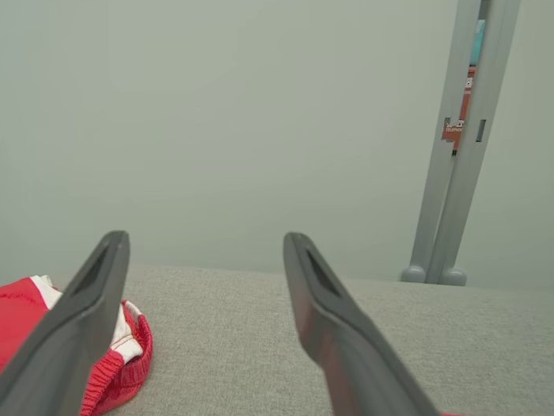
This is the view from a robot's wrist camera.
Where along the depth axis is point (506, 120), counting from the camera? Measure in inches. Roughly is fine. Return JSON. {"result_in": 26}
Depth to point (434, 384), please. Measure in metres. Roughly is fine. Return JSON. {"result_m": 0.29}
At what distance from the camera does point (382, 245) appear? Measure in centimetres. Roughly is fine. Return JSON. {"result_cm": 74}
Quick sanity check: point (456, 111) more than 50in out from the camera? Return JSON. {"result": false}
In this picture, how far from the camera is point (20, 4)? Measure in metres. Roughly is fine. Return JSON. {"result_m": 0.59}
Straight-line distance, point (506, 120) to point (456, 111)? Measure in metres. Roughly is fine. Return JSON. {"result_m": 0.07}
